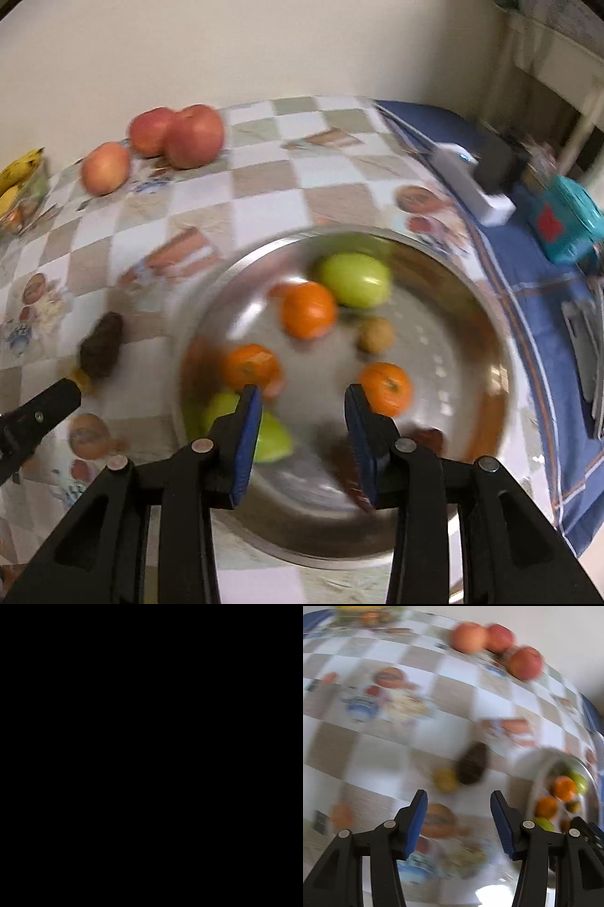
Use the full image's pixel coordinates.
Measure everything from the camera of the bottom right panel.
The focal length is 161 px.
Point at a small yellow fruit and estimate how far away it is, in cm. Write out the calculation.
Pixel: (445, 780)
Endpoints: (444, 769), (447, 793)
Span in the image = sqrt((447 - 444)**2 + (793 - 769)**2) = 24 px
True span ~ 2.5 cm
Distance = focal length * true span / span in the image = 161 * 2.5 / 24 = 16.8 cm
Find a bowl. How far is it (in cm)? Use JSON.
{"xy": [551, 773], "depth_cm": 23.1}
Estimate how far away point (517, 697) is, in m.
0.261
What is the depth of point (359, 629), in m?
0.218
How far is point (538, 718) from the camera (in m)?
0.259
